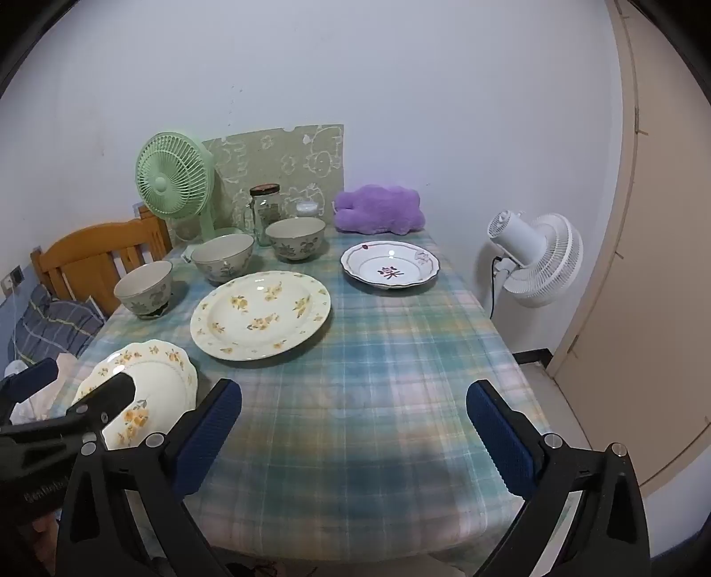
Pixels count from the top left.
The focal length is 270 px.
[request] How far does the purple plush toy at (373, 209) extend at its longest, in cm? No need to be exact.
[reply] 22cm
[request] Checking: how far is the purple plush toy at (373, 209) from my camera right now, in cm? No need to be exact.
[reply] 64cm
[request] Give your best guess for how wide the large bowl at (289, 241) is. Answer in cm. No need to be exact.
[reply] 10cm
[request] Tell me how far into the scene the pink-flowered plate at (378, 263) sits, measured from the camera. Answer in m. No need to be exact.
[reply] 0.53m
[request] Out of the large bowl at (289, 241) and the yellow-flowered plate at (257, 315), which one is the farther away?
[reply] The large bowl
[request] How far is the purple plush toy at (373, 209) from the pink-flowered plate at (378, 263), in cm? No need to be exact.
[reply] 19cm
